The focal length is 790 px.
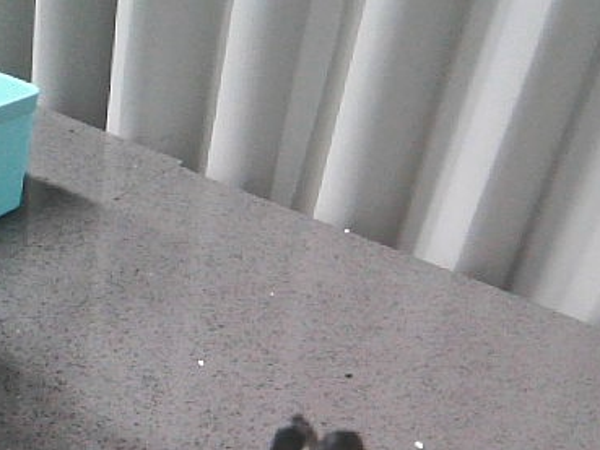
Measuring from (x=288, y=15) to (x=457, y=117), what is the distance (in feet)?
0.580

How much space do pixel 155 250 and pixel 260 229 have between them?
0.362 ft

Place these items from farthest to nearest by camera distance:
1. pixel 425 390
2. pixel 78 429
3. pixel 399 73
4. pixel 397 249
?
pixel 397 249 > pixel 399 73 > pixel 425 390 > pixel 78 429

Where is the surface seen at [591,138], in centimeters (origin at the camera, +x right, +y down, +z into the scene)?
(24.8, -7.3, 67.8)

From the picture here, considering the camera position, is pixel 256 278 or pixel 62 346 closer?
pixel 62 346

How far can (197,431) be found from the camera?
0.478 meters

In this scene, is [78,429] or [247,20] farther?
[247,20]

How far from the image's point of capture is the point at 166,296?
1.968 ft

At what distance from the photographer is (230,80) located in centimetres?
76.4

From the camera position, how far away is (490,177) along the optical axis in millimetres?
695

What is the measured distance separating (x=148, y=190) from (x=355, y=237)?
0.646ft

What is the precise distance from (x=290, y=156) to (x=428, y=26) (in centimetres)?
19.0

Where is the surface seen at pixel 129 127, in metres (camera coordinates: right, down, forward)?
(-0.174, -0.099, 0.828)

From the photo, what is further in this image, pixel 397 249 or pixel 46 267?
pixel 397 249

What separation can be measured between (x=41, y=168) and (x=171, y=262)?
186 mm

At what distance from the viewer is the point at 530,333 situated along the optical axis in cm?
65.7

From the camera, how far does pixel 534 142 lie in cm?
68.2

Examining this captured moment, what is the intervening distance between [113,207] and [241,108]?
0.158 metres

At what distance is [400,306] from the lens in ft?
2.141

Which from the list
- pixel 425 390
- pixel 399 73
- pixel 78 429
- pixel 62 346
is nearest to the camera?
pixel 78 429

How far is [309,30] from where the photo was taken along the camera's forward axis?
738mm

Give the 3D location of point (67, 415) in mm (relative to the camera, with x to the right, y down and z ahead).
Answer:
(-137, 112, 470)

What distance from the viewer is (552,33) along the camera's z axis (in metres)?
0.634
